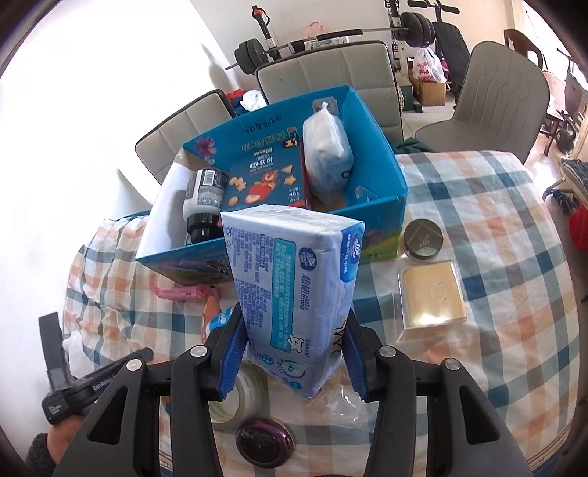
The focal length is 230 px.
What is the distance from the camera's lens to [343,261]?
7.8 centimetres

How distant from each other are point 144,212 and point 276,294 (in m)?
0.661

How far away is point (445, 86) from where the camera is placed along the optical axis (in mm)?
1131

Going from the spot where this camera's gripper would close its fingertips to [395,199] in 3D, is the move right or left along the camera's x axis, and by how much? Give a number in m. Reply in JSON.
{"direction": "right", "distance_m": 0.081}

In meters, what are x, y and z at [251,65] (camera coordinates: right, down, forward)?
(-0.289, -1.317, 1.207)

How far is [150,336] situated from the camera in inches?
12.75

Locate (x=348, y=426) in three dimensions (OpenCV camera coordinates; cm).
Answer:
(6.1, 19.4, 18.6)

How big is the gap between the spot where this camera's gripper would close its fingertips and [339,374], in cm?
13.8

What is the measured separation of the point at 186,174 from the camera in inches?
14.68

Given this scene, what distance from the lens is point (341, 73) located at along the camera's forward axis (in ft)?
1.582

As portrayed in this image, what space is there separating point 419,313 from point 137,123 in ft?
3.883

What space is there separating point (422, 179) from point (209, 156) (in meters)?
0.374

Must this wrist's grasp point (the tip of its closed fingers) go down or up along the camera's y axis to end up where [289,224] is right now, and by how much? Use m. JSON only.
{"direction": "up", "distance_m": 0.045}

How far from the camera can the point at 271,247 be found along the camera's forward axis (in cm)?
8.0

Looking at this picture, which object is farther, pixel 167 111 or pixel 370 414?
pixel 167 111

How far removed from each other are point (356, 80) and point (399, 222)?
1.794 ft

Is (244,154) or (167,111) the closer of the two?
(244,154)

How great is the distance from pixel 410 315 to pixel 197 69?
5.926 ft

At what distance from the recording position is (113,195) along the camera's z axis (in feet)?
2.151

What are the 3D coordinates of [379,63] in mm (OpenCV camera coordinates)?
(239, -506, 427)

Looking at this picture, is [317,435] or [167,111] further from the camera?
[167,111]

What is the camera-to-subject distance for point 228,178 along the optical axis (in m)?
0.346

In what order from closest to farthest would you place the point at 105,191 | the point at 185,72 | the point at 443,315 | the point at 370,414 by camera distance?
the point at 443,315 → the point at 370,414 → the point at 105,191 → the point at 185,72

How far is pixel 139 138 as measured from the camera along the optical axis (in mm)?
761

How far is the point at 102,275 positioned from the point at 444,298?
27.06 inches

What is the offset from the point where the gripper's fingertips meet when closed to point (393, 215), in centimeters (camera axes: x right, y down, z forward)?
(8.6, -6.6, 5.2)

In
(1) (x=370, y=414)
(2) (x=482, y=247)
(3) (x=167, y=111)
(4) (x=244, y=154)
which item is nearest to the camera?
(1) (x=370, y=414)
